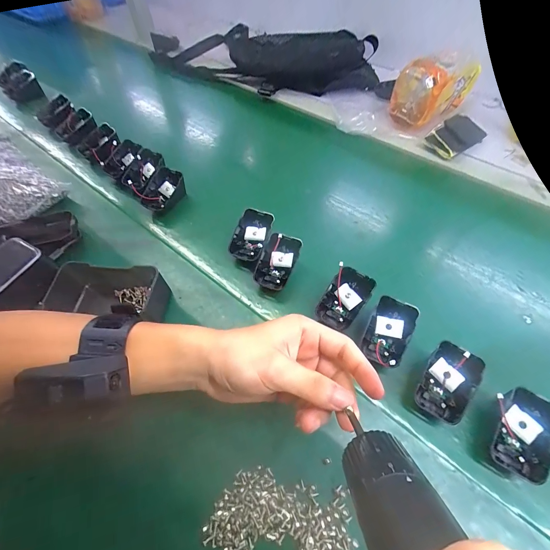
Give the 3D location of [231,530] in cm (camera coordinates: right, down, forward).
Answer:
(-3.5, 20.7, 23.5)

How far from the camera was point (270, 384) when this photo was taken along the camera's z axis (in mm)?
196

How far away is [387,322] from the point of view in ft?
1.04

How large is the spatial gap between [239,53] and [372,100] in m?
0.30

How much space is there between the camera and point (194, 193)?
107.6 centimetres

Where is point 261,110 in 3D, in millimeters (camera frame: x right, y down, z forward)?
(-32, -382, 674)

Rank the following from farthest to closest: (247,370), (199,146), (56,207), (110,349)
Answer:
(199,146) > (56,207) > (110,349) > (247,370)

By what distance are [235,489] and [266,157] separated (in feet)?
2.83

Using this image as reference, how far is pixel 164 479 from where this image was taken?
0.863ft

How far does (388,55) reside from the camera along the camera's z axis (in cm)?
64.4

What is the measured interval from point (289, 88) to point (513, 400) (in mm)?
633

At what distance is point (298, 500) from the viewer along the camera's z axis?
24.4 centimetres

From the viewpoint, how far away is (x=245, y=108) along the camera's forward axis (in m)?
0.70

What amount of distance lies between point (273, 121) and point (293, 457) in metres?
0.69

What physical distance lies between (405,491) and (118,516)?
26.0 cm

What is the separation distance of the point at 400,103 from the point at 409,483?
588mm

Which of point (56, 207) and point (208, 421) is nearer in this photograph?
point (208, 421)

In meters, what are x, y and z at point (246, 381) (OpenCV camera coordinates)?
(-0.019, 0.073, 0.199)

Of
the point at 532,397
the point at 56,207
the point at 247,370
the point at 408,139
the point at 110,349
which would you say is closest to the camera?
the point at 247,370

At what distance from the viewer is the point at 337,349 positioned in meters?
0.22

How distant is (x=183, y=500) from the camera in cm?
25.7

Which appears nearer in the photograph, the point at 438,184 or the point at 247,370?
the point at 247,370

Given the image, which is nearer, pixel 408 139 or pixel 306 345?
pixel 306 345
